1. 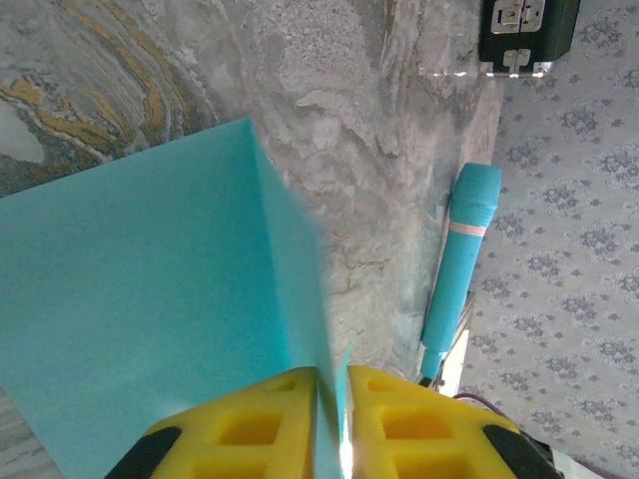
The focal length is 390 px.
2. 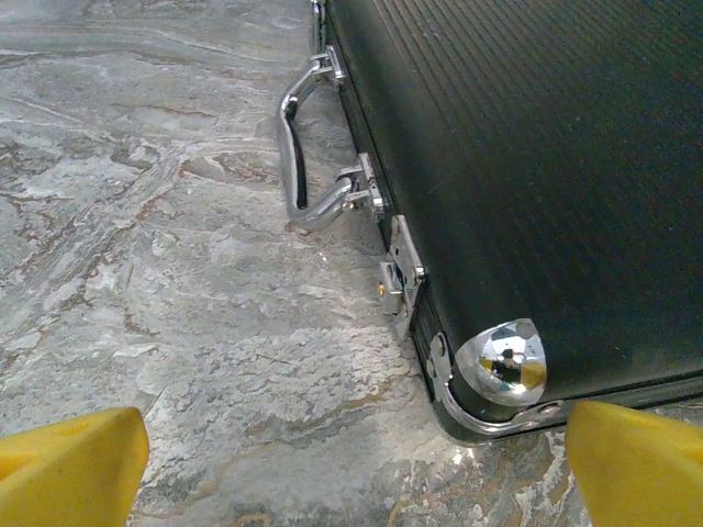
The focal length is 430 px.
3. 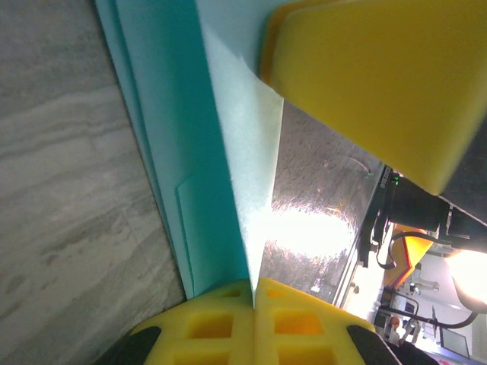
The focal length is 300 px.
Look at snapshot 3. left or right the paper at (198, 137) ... left
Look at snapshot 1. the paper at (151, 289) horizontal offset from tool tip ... left by 0.05 m
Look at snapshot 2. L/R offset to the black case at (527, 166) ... right by 0.05 m
